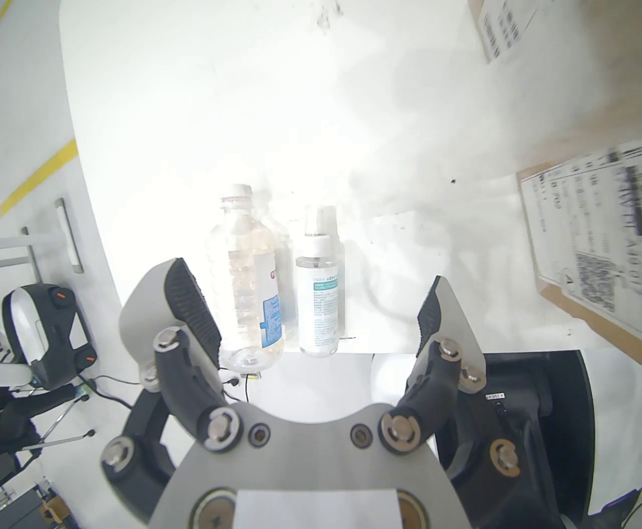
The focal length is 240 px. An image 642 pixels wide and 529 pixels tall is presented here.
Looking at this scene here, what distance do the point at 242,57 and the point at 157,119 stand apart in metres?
0.124

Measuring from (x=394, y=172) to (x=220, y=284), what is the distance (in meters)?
0.196

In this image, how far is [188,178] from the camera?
0.899ft

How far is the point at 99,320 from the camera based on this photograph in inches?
58.97

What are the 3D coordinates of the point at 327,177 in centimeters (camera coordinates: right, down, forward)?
(1.5, -8.3, 22.5)

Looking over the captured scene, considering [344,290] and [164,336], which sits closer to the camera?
[164,336]

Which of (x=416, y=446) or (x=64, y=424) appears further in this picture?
(x=64, y=424)

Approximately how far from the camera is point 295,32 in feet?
0.679

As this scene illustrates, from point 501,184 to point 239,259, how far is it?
23.4 cm

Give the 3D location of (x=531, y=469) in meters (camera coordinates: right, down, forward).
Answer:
(0.495, 0.457, 0.476)

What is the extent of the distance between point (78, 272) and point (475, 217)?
6.803 feet

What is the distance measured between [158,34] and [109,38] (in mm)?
93

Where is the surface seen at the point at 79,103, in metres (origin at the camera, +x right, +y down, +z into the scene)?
(-0.331, -0.231, 0.308)

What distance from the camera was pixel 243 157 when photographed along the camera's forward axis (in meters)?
0.246

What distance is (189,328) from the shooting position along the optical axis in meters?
0.095

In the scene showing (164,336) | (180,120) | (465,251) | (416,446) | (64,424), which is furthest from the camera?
(64,424)

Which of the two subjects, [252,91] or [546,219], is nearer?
[546,219]

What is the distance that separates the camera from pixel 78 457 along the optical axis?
205.8cm

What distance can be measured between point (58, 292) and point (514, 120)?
2271 millimetres

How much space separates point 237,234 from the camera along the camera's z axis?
234 mm

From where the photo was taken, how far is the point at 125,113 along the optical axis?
0.283 metres

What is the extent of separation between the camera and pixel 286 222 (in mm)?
243

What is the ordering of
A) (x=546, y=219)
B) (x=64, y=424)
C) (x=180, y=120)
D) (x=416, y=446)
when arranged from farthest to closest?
1. (x=64, y=424)
2. (x=180, y=120)
3. (x=546, y=219)
4. (x=416, y=446)
